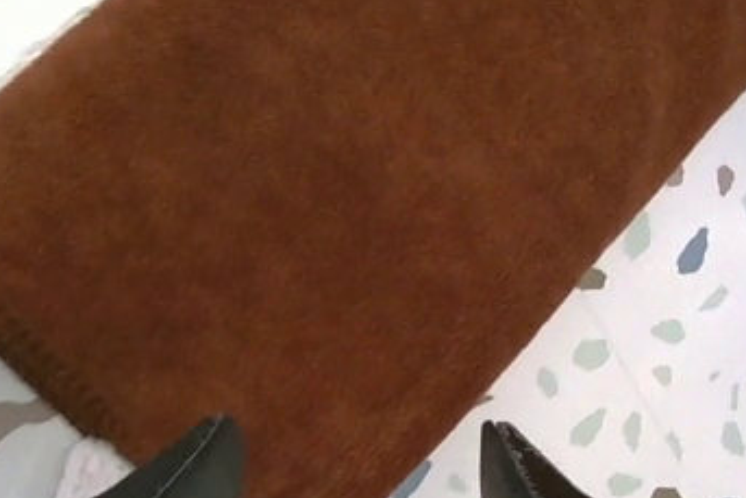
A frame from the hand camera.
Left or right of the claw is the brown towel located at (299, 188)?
left

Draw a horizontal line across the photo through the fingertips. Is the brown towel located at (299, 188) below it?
no

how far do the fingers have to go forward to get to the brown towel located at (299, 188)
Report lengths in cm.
roughly 9.8 centimetres

